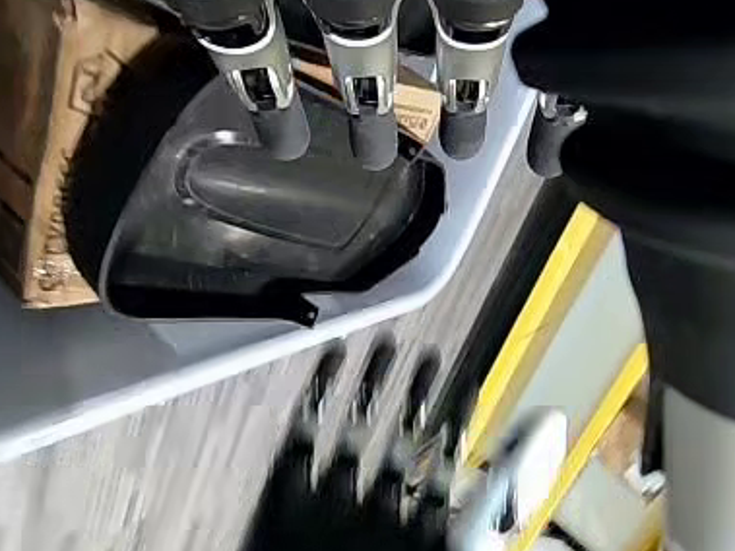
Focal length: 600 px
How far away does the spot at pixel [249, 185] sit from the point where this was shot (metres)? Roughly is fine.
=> 0.30 m
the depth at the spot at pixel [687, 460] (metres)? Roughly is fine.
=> 0.07 m
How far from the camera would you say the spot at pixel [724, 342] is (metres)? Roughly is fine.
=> 0.06 m
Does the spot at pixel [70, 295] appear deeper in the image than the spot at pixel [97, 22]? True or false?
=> true
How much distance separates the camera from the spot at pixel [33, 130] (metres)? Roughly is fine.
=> 0.24 m
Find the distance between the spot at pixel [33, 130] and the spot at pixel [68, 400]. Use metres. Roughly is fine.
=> 0.11 m
